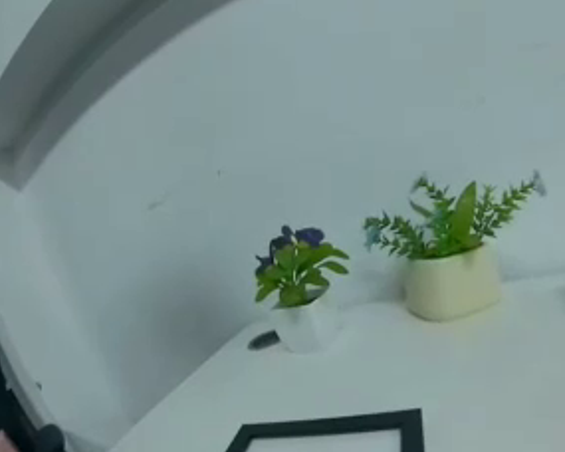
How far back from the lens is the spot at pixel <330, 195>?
19.1 in, roughly.
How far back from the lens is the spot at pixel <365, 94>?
17.6 in, roughly.
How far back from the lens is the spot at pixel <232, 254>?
22.5 in, roughly.
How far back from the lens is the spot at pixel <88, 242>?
29.7 in, roughly.
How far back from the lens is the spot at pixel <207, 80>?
21.8 in, roughly.
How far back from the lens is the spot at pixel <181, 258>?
24.6 in, roughly.
